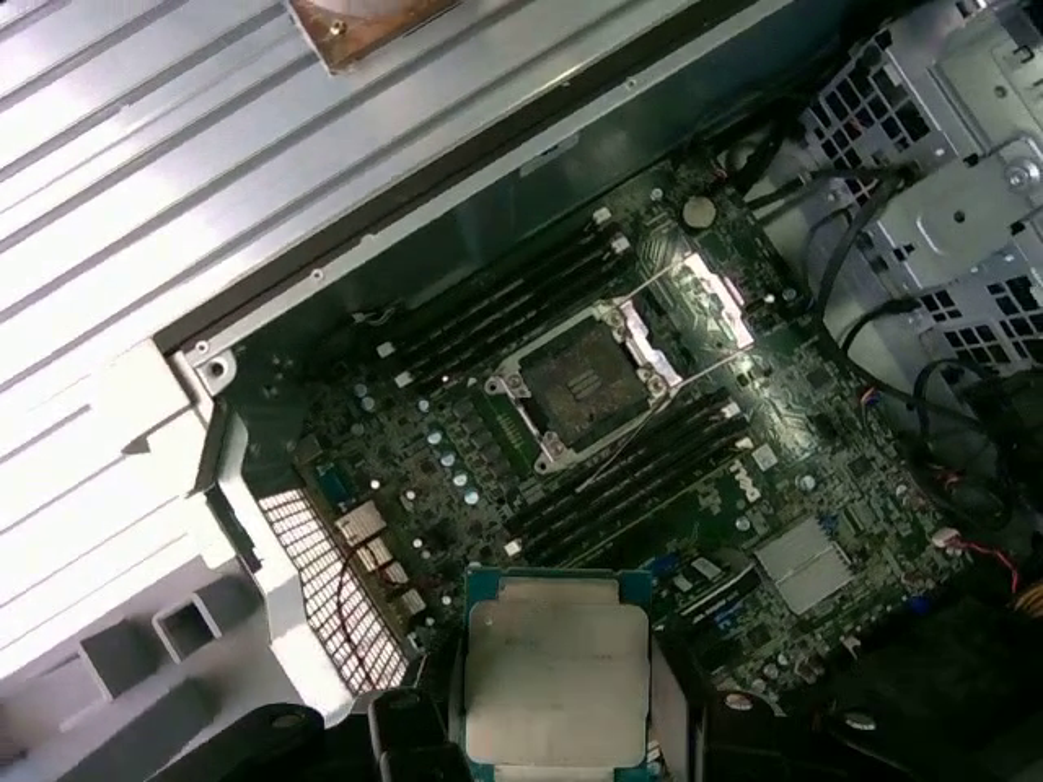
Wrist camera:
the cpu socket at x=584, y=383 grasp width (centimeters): 9
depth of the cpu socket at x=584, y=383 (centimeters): 39
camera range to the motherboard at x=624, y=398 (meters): 0.38
